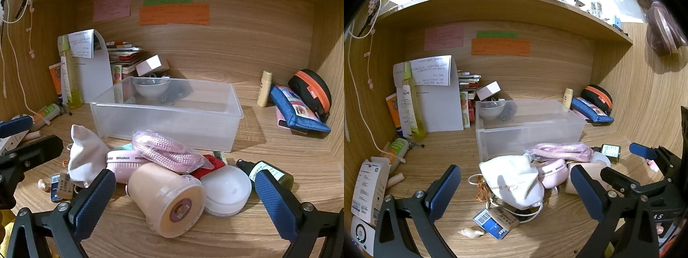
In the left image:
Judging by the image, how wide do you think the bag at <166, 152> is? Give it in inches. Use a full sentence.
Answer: In reality, the bag at <166, 152> is 1.2 inches wide.
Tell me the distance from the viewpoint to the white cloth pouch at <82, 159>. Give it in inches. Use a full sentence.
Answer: In this image, the depth of the white cloth pouch at <82, 159> is roughly 6.5 inches.
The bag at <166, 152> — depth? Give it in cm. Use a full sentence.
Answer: In camera coordinates, the bag at <166, 152> has a depth of 17.0 centimeters.
